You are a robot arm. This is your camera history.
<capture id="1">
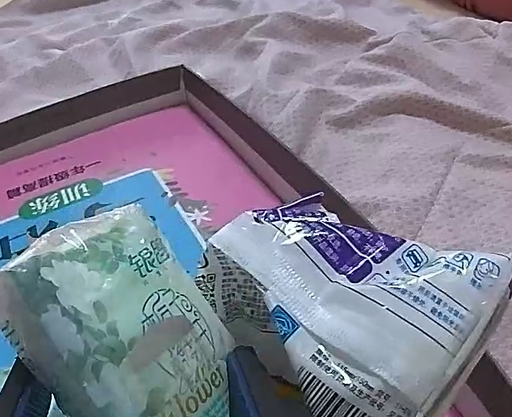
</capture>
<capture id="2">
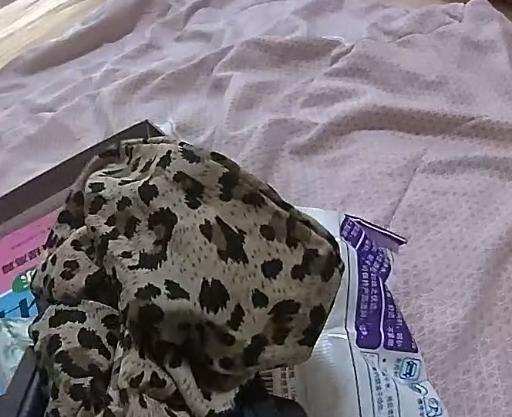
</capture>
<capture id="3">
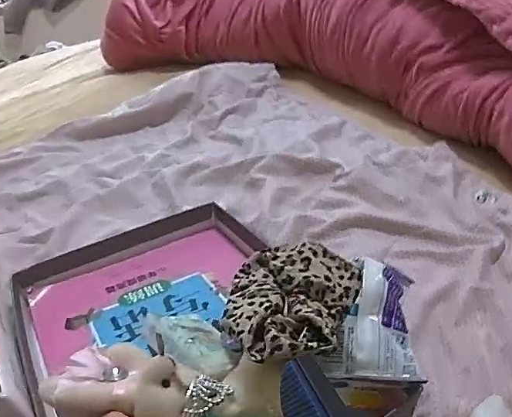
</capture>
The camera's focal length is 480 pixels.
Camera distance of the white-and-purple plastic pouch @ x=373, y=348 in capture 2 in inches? Maybe 5.0 in.
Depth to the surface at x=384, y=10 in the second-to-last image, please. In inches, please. About 17.2 in.
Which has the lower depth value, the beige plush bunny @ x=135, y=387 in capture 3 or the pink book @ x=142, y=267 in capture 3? Going with the beige plush bunny.
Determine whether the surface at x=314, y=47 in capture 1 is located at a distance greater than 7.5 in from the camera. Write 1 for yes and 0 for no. 1
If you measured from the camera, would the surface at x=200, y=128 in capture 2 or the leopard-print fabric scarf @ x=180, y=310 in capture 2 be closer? The leopard-print fabric scarf @ x=180, y=310 in capture 2, it seems.
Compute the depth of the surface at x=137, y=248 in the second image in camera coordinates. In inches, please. It's about 3.7 in away.
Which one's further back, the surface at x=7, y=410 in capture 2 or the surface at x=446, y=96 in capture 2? The surface at x=446, y=96 in capture 2 is the farther one.
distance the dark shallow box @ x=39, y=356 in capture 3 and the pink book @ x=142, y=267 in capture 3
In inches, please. It comes to 5.4 in.
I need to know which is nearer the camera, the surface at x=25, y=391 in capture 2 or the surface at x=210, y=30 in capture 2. The surface at x=25, y=391 in capture 2.
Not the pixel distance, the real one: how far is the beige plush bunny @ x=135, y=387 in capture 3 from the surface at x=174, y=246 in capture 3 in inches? Approximately 9.8 in.
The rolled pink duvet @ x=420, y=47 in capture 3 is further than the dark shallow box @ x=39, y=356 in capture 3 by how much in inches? Something like 11.2 in.
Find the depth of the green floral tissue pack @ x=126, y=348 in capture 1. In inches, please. I'd say 3.8 in.
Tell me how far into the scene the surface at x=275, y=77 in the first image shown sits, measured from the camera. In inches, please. The surface at x=275, y=77 in the first image shown sits about 12.7 in away.
